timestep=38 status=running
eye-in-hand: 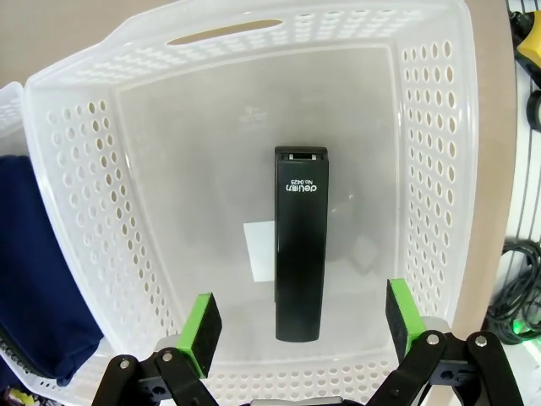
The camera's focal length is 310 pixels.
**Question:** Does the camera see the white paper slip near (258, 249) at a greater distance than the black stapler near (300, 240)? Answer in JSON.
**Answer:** {"estimate": true}

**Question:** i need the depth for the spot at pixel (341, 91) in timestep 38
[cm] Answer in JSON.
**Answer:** {"estimate_cm": 17.7}

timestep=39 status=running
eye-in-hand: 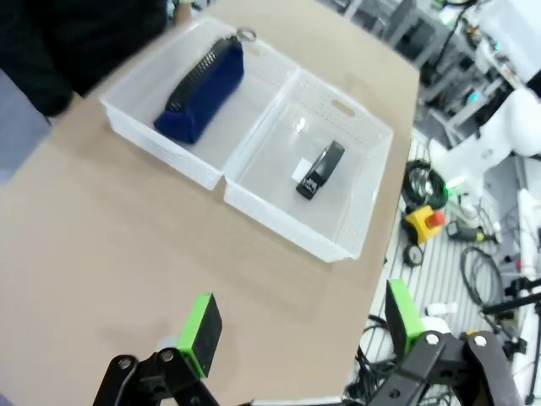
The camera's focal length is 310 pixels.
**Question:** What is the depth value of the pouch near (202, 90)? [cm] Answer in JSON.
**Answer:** {"estimate_cm": 43.3}

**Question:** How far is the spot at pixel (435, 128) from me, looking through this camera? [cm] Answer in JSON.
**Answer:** {"estimate_cm": 233.8}

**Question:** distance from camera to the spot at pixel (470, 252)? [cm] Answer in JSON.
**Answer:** {"estimate_cm": 80.8}

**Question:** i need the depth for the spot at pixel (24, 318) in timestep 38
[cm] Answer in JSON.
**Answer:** {"estimate_cm": 18.5}

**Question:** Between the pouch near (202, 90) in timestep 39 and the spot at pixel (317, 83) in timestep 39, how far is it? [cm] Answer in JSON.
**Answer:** {"estimate_cm": 22.3}

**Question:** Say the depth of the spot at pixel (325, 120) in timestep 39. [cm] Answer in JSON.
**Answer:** {"estimate_cm": 59.0}

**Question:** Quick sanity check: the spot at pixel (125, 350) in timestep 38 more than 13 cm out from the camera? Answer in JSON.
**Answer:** {"estimate": true}

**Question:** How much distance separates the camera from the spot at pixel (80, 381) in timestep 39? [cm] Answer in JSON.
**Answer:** {"estimate_cm": 29.0}

